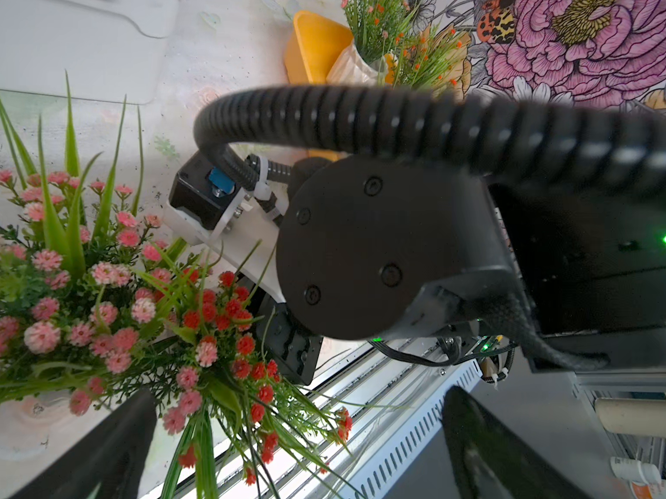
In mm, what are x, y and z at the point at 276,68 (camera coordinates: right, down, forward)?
(-98, -289, 481)

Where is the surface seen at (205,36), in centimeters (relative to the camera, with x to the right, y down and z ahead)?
(-19.5, -30.3, 41.7)

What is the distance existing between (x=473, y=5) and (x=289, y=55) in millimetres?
531

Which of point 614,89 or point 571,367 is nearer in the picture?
point 571,367

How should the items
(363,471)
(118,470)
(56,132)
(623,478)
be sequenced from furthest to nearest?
1. (623,478)
2. (363,471)
3. (56,132)
4. (118,470)

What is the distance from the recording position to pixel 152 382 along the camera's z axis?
141mm

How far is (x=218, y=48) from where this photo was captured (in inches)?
16.62

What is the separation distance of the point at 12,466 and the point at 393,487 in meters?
0.367

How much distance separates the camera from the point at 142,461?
0.083m

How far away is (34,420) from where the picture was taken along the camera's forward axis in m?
0.204

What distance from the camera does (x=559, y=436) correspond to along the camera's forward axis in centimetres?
61.1

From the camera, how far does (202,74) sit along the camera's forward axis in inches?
15.35

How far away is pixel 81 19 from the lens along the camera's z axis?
220 mm

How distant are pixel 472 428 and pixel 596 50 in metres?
0.806

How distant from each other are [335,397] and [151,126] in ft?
1.231

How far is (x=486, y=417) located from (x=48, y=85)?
16.58 inches

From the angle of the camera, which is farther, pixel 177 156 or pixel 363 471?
pixel 363 471

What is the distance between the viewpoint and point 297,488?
12.06 inches

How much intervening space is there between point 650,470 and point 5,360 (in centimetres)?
100.1

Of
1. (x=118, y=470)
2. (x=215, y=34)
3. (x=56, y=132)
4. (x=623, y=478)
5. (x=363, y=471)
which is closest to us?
(x=118, y=470)

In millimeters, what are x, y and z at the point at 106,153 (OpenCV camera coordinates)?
(-241, -96, 284)

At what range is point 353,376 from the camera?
1.266 ft

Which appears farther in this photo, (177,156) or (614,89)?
(614,89)
